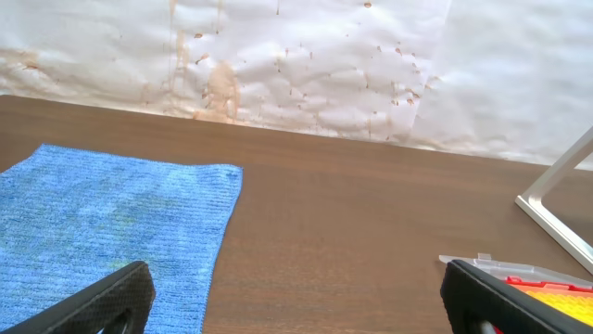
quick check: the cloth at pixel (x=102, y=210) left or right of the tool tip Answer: Left.
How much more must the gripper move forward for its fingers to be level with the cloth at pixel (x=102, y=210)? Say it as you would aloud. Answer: Twenty centimetres.
